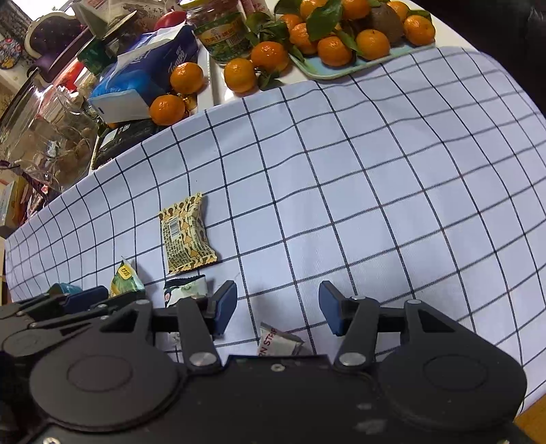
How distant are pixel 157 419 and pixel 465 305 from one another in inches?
7.82

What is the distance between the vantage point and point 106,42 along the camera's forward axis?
0.282 m

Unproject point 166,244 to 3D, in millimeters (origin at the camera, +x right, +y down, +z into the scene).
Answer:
(-102, 17, 214)

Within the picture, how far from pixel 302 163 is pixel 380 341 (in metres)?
0.158

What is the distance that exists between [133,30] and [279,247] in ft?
1.454

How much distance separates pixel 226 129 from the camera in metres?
0.248

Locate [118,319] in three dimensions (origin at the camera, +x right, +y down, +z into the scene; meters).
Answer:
(-0.055, 0.032, 0.070)

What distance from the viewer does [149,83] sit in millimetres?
242

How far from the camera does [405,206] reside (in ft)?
0.603

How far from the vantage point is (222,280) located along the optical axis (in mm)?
208

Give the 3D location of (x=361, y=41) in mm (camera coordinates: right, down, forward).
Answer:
(89, -200, 214)

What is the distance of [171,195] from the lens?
25.5 centimetres

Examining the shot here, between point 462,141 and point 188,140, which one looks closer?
point 462,141

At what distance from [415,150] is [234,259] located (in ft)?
0.604

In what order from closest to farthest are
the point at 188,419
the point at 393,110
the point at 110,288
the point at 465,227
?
the point at 188,419 < the point at 465,227 < the point at 393,110 < the point at 110,288

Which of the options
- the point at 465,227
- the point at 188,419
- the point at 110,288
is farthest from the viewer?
the point at 110,288

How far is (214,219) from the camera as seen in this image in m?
0.229

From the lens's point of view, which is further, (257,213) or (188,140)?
(188,140)

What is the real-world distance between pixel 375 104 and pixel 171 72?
0.848 ft

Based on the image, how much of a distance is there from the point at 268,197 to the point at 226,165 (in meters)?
0.060

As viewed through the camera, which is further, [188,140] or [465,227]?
[188,140]

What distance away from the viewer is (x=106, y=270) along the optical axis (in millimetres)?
254

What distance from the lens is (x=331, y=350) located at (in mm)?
166
